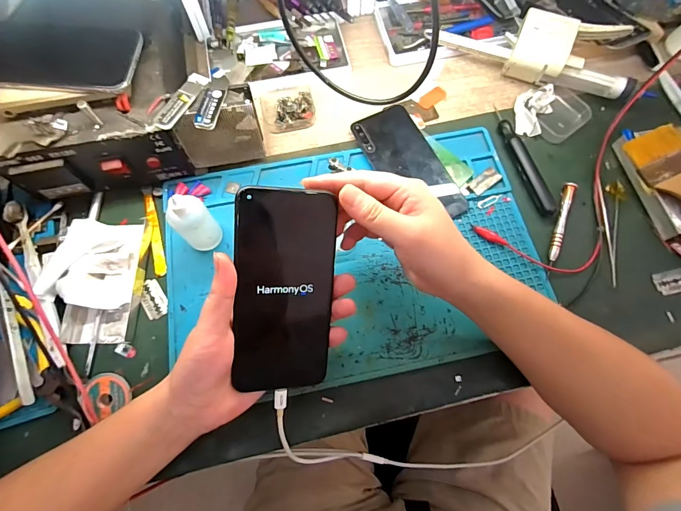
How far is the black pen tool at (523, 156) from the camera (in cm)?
40.8
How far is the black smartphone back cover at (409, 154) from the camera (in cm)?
40.4
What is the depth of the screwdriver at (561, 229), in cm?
38.2
